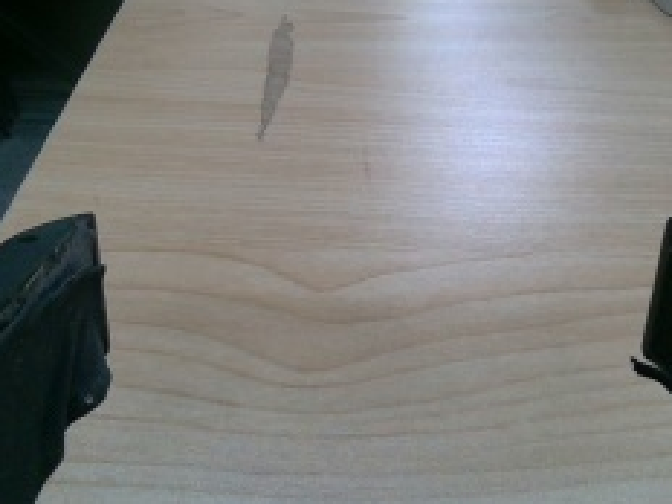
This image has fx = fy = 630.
[request] What's the z-distance of point (157, 247) from the camera (m)? A rough figure will do.
[reply] About 0.17m.
[request] What's the z-distance of point (334, 485) from the camera (m)? A rough figure will do.
[reply] About 0.13m.
[request] What's the z-distance of point (543, 146) from the camera (m)? A rough figure will do.
[reply] About 0.22m.
[request] What's the z-distance of point (73, 502) from the camera (m)? A rough figure will do.
[reply] About 0.12m.
